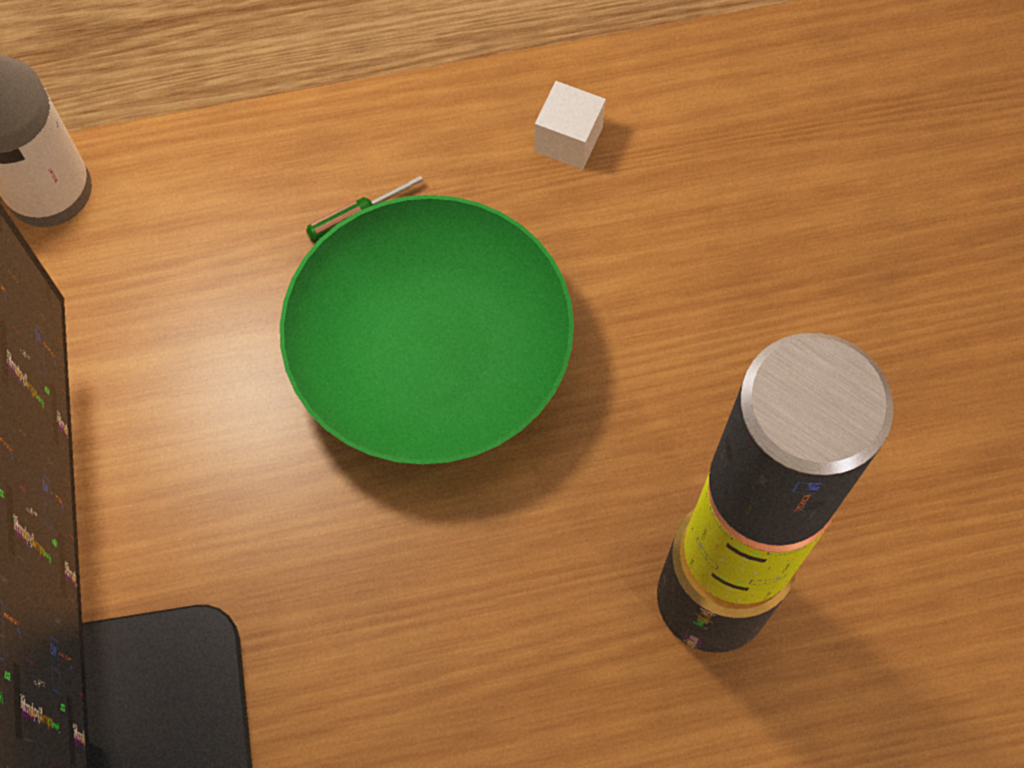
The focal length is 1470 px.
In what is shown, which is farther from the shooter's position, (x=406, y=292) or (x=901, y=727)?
(x=406, y=292)

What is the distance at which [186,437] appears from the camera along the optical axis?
3.295 feet

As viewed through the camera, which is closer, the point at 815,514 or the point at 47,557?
the point at 815,514

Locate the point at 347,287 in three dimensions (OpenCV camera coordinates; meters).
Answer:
(-0.115, -0.068, 1.028)

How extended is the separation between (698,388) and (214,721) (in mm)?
390

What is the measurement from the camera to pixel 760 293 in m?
1.044

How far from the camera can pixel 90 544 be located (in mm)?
977

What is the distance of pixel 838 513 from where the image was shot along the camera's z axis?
3.228 feet

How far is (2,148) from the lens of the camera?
963 millimetres

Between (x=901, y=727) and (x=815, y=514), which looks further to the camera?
(x=901, y=727)

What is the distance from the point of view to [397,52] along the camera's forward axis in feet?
7.083

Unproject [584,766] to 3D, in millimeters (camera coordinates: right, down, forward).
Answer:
(46, 240, 923)

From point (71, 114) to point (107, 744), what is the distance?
1.403m

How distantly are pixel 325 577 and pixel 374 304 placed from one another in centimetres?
19.7

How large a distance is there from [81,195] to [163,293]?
9.6 cm

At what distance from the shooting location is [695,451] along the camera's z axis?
1.000 meters

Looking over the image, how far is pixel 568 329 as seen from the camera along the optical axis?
982 millimetres
